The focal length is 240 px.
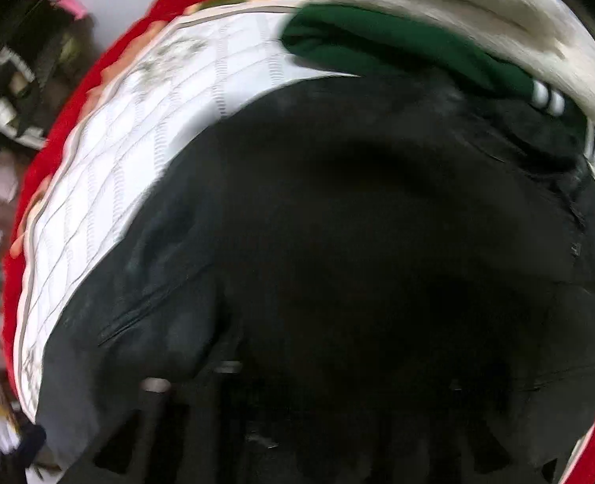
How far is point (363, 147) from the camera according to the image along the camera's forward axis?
0.390ft

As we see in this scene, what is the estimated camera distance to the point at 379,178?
0.113 metres

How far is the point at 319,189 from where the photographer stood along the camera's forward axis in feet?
0.380

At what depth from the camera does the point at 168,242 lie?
0.416 ft
